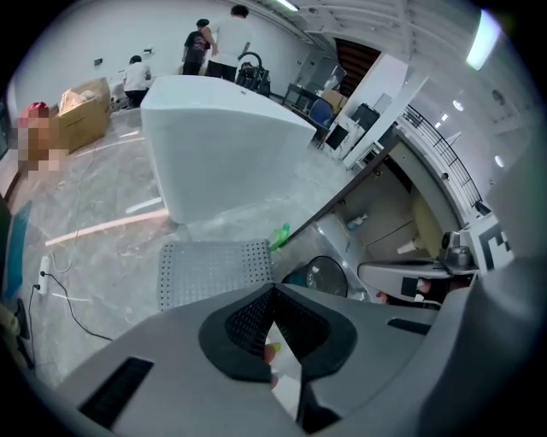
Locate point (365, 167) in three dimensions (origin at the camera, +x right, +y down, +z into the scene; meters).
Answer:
(0.269, -0.154, 0.312)

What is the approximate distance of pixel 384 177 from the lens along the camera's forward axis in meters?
0.579

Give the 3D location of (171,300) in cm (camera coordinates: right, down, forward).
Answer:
(-44.2, 34.9, 43.1)

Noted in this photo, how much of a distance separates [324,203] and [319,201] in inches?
2.74

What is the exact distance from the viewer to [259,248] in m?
0.711

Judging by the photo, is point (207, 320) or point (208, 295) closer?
point (207, 320)

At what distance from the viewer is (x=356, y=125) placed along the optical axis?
1.695 metres

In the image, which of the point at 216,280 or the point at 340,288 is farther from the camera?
the point at 216,280

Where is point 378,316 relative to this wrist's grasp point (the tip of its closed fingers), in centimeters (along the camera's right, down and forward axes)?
(4.2, -0.8, -6.8)

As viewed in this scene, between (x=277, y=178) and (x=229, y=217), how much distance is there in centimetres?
38.1

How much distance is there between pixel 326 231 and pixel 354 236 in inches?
9.86

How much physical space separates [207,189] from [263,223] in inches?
16.43

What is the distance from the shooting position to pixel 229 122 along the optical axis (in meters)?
0.342

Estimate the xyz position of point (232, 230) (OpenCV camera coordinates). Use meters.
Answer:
(-0.232, 0.054, 0.731)

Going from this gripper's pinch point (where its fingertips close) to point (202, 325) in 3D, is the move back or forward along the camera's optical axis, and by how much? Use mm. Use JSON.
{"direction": "back", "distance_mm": 64}

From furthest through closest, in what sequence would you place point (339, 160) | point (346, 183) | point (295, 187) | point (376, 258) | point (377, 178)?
point (339, 160) > point (346, 183) > point (295, 187) > point (376, 258) > point (377, 178)

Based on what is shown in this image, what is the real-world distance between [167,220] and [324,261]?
0.837 m

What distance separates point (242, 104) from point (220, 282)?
2.533ft

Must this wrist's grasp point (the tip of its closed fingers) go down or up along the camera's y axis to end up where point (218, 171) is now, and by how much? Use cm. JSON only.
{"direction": "up", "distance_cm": 25.6}

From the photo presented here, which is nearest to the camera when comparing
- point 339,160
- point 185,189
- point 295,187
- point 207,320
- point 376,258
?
point 207,320

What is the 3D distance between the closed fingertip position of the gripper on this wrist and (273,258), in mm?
649

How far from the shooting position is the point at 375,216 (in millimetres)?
684

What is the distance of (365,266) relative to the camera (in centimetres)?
13.5

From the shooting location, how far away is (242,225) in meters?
0.771

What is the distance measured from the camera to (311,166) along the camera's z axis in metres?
1.630

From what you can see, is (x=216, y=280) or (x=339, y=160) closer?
(x=216, y=280)

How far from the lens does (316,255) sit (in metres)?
0.862
